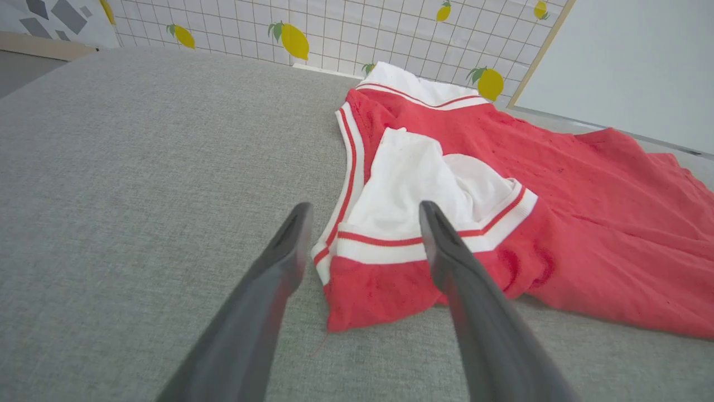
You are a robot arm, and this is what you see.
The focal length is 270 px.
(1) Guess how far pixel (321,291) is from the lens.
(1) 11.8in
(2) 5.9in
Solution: (2)
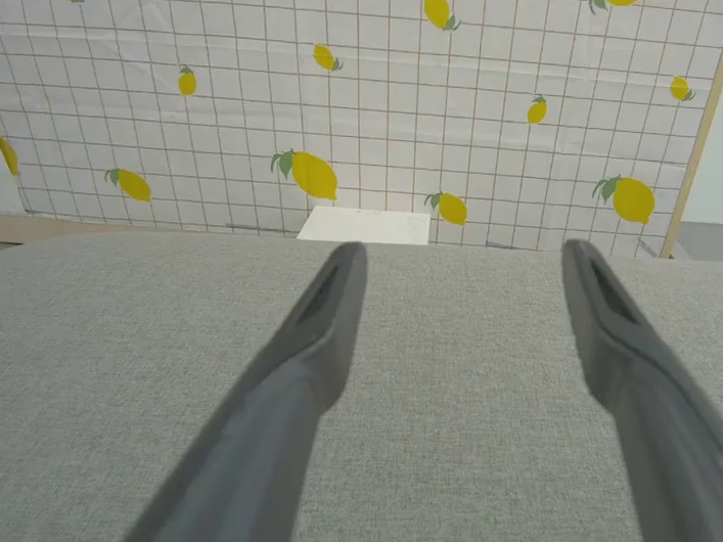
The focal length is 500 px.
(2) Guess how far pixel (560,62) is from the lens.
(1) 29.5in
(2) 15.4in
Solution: (1)
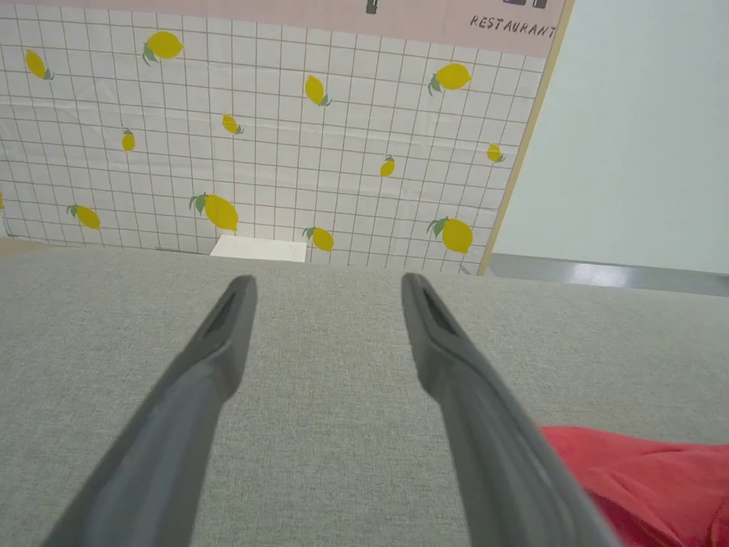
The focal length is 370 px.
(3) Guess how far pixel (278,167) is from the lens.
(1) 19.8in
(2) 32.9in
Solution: (2)
